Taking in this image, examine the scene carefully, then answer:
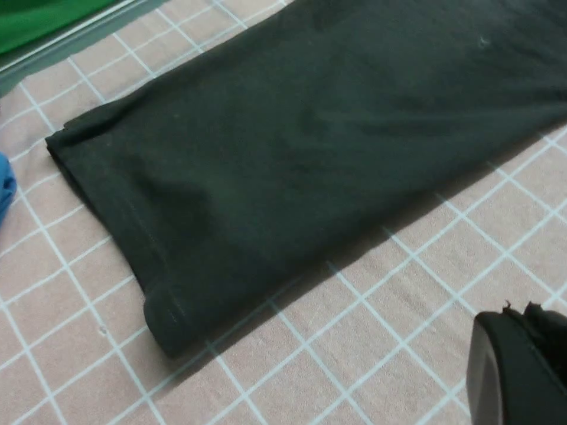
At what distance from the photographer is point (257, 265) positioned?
354 mm

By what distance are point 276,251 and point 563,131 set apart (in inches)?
9.54

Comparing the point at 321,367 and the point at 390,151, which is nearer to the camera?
the point at 321,367

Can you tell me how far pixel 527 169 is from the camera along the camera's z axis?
1.276ft

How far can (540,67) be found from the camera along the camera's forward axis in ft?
1.37

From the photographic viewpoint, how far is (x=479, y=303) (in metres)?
0.34

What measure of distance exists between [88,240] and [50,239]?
2.9cm

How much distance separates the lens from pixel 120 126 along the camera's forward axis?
17.73 inches

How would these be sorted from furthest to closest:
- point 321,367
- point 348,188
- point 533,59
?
point 533,59 > point 348,188 > point 321,367

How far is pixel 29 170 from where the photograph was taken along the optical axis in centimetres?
44.6

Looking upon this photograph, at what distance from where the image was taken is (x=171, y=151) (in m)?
0.43

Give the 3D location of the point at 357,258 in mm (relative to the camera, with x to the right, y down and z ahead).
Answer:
(52, 32, 369)

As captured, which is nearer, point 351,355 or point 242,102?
point 351,355

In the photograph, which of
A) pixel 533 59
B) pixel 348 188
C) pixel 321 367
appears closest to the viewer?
pixel 321 367

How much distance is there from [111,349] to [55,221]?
4.62 inches

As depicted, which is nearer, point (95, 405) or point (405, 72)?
point (95, 405)

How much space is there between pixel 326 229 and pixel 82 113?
9.84 inches

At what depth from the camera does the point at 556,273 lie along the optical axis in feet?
1.13

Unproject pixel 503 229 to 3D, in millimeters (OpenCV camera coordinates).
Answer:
(154, 12, 366)

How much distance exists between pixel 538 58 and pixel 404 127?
0.419 ft

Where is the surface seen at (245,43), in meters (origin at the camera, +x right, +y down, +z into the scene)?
(-0.033, -0.149, 0.477)

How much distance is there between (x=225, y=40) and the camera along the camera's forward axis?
49.8 cm

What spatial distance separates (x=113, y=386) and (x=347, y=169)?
215 mm
